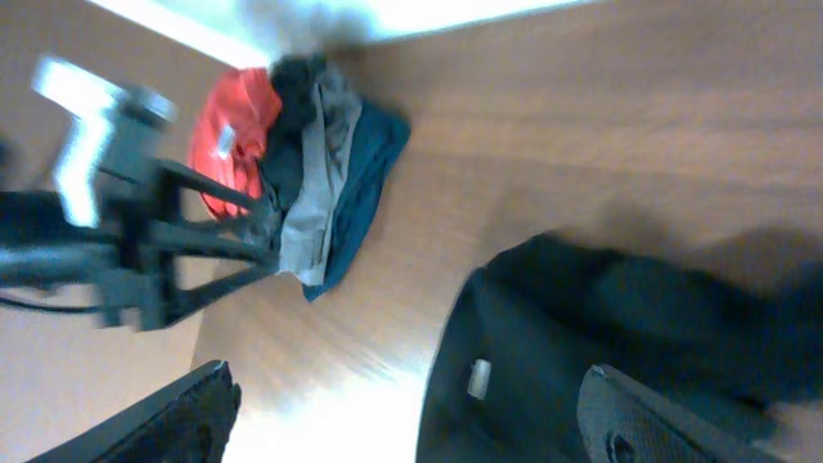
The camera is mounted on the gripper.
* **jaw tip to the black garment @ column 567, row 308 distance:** 22.3 centimeters
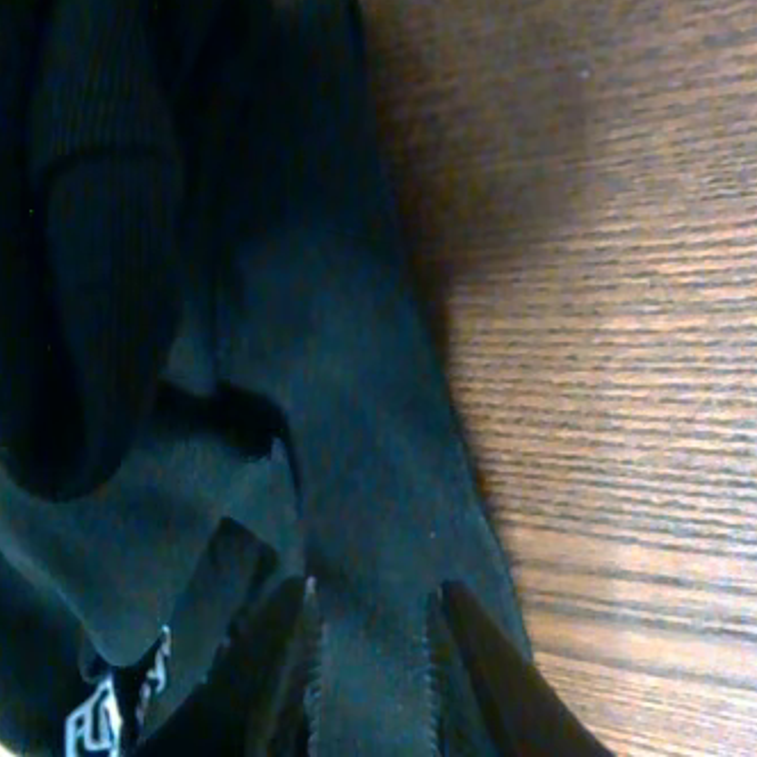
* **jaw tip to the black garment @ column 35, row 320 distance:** 5.4 centimeters
